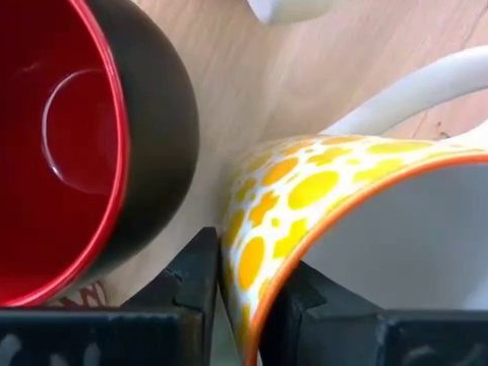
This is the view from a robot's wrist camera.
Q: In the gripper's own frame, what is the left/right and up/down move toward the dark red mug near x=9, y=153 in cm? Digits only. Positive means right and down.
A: (-9.6, -2.0)
